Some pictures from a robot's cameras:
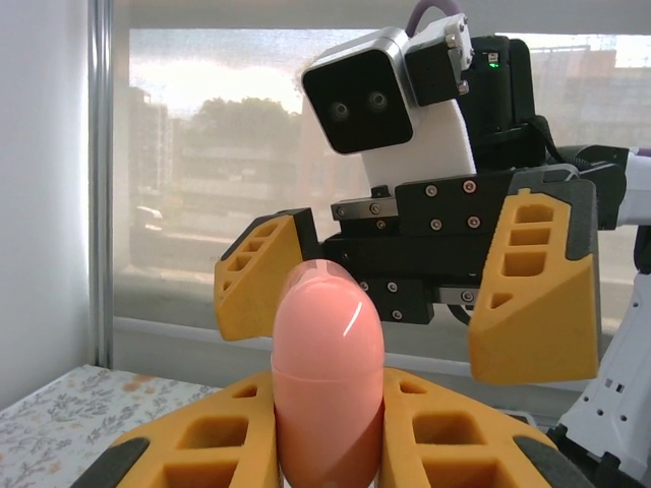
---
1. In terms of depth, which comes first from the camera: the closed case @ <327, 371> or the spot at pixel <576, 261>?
the closed case @ <327, 371>
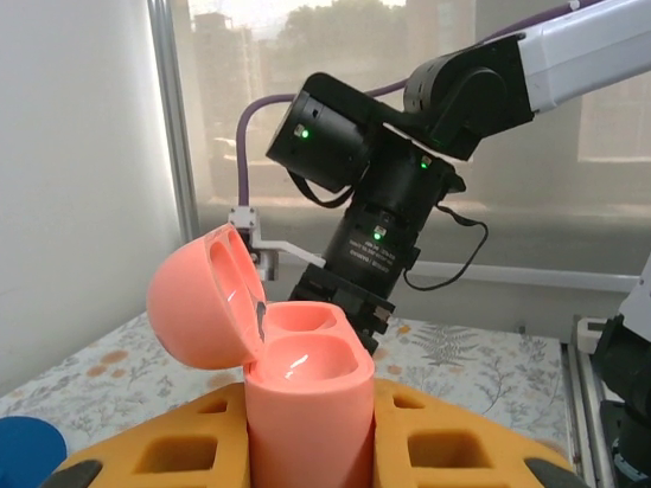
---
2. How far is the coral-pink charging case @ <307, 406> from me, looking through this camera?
2.6 in
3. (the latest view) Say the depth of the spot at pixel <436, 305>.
35.0 in
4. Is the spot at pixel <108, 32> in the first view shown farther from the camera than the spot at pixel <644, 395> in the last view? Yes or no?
yes
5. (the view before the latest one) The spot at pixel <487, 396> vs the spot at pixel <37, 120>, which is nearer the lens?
the spot at pixel <37, 120>
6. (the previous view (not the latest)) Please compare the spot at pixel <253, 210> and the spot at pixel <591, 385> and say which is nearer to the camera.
the spot at pixel <591, 385>
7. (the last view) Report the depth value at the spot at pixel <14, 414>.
23.4 in
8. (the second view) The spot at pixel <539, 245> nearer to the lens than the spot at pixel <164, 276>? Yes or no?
no
